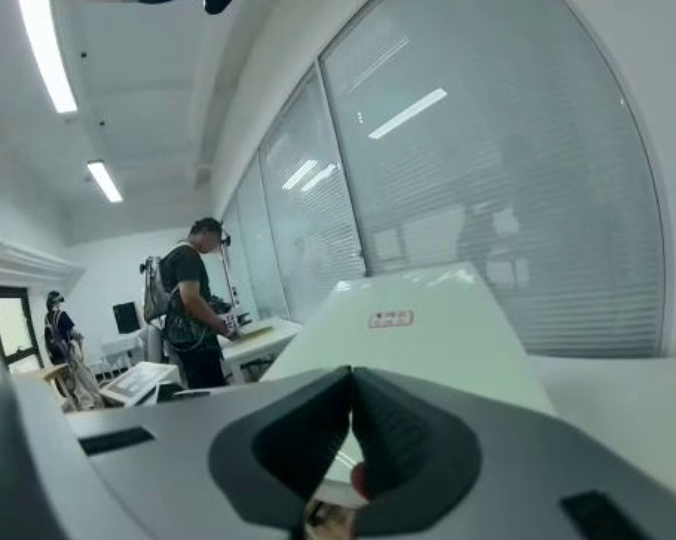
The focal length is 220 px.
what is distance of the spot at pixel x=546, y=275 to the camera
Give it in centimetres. 48.6
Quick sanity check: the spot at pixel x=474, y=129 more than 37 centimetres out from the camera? yes
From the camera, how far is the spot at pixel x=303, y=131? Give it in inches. 49.9
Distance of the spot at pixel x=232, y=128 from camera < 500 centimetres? yes
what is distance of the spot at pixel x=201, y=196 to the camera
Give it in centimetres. 415.8
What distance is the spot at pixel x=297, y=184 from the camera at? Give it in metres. 1.426
